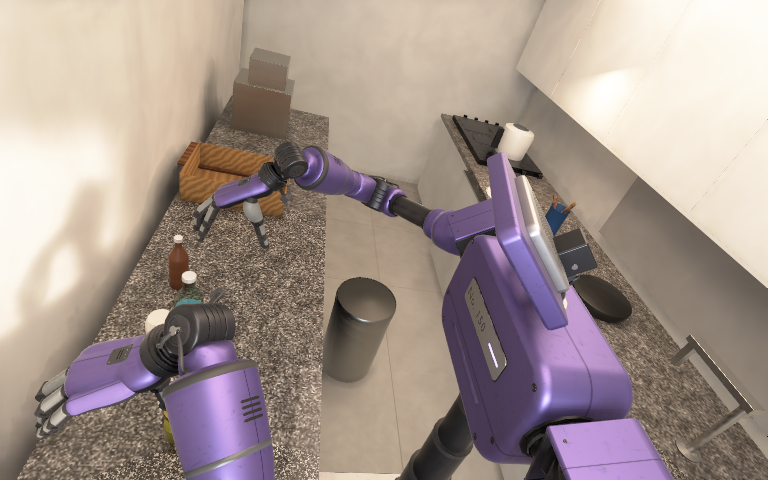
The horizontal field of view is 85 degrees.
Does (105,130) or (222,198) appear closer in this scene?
(222,198)

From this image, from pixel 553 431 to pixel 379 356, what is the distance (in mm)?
2156

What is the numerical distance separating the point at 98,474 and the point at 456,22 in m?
4.09

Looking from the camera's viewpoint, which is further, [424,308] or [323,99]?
[323,99]

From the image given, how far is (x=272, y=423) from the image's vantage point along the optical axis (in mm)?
1340

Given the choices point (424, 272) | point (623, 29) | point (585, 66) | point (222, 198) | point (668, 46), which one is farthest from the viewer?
point (424, 272)

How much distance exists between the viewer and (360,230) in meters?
3.88

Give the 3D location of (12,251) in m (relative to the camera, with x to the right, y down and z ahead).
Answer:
(-0.914, 0.028, 1.039)

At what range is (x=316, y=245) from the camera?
2100mm

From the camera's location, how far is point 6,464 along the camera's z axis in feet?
3.83

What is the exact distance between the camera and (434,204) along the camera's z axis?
4.17m

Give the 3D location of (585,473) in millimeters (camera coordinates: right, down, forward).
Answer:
(318, 368, 666)

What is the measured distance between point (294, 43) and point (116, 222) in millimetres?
2834

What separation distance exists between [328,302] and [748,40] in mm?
2732

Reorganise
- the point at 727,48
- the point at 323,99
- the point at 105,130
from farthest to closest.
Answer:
the point at 323,99
the point at 727,48
the point at 105,130

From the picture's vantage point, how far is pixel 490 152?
368.4cm

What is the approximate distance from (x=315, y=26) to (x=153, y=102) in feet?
7.89

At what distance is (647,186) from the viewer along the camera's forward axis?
274.4 cm

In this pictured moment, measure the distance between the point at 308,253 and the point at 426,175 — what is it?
2761 millimetres

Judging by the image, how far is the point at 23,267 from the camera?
1.09 m

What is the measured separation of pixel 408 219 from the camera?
58.78 inches

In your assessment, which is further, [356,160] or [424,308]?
[356,160]

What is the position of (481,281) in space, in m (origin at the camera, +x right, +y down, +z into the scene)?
(0.238, 0.101, 1.030)
